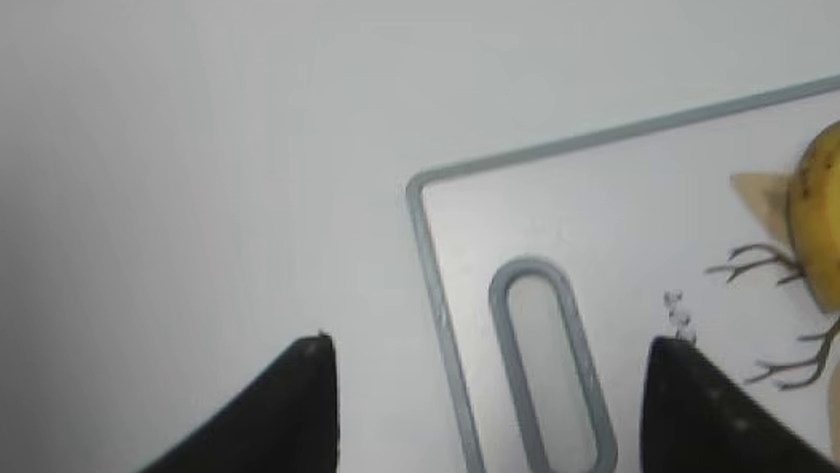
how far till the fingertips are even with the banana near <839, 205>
The axial distance from the jaws to the banana near <839, 205> is 22.4 centimeters.
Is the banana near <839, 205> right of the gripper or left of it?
Relative to my fingers, the banana near <839, 205> is on my right.
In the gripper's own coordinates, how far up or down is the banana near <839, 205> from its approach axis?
The TCP, moving up or down in the gripper's own frame to center on the banana near <839, 205>, needs to go 5.7 centimeters down.
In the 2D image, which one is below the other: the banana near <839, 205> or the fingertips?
In the 2D image, the fingertips are below the banana near <839, 205>.
